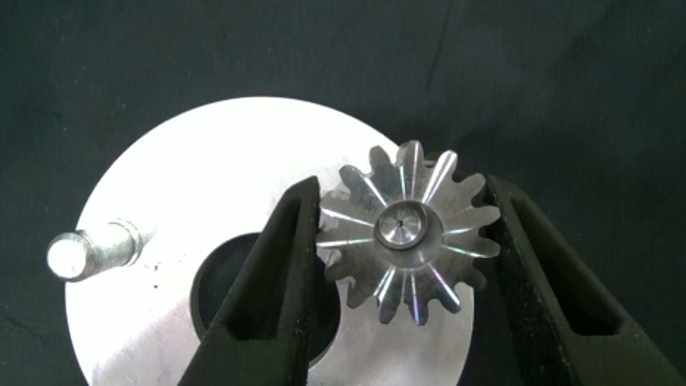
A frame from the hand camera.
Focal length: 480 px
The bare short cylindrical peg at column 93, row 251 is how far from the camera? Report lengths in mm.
131mm
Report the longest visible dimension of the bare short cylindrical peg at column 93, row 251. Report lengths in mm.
33mm
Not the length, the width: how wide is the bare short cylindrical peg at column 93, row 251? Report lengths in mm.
14mm
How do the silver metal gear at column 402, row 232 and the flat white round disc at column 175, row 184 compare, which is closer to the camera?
the silver metal gear
